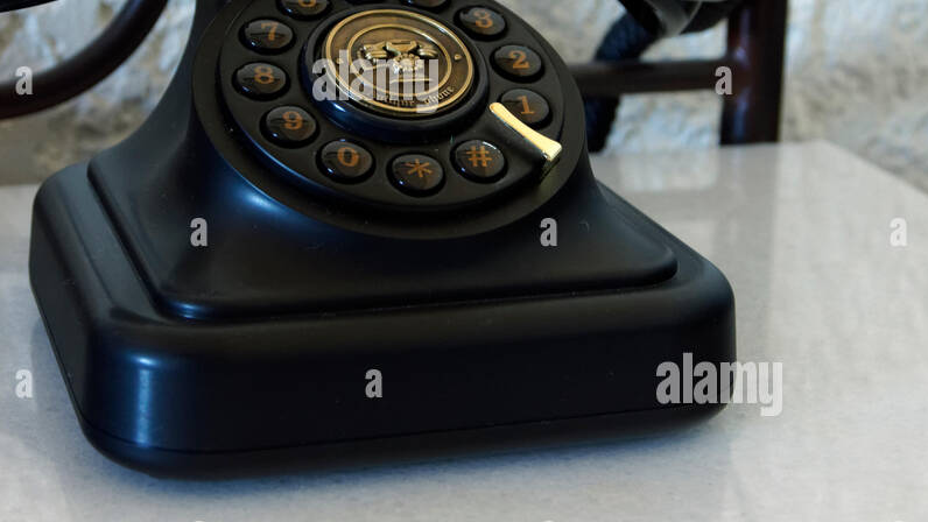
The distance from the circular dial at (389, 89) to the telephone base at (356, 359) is 0.08 meters.
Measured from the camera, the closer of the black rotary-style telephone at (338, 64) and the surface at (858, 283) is the black rotary-style telephone at (338, 64).
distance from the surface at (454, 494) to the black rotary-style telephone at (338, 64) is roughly 0.11 meters
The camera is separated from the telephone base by 0.53 meters.
